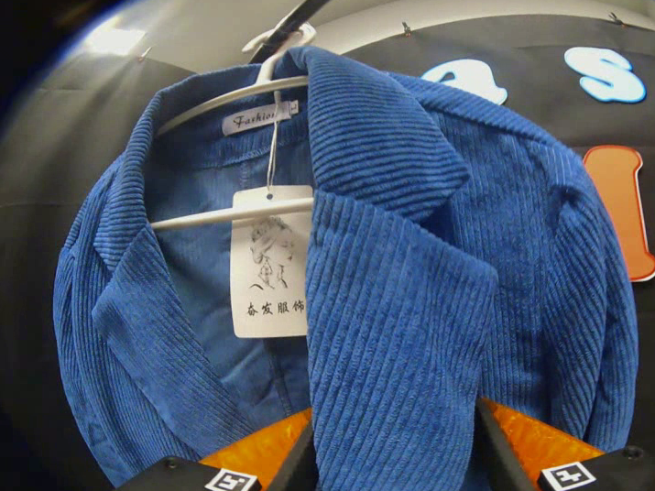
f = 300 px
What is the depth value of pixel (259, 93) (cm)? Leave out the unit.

17.5

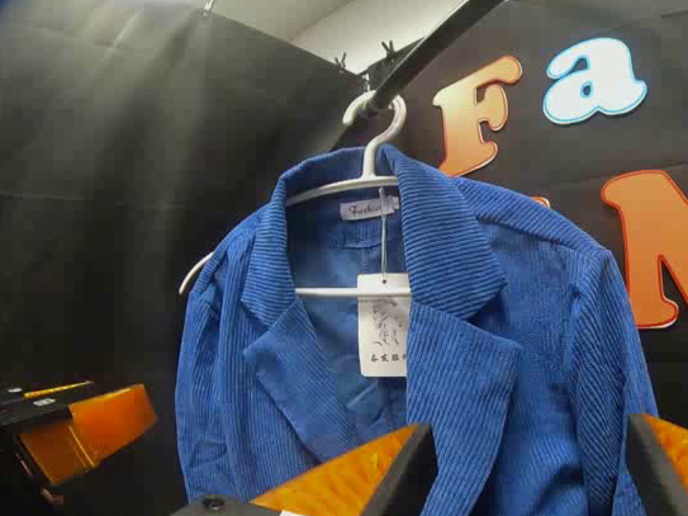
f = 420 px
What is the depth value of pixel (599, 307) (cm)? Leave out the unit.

21.2

